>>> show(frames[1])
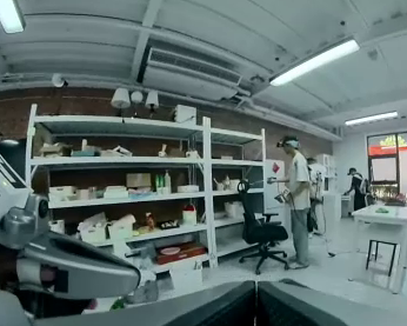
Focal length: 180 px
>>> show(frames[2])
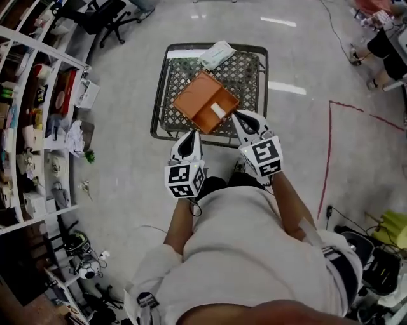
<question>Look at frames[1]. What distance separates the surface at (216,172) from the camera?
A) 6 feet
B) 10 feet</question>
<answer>B</answer>
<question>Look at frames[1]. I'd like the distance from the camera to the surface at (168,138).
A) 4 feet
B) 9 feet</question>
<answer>B</answer>
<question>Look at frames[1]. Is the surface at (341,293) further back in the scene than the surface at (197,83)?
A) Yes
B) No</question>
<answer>B</answer>
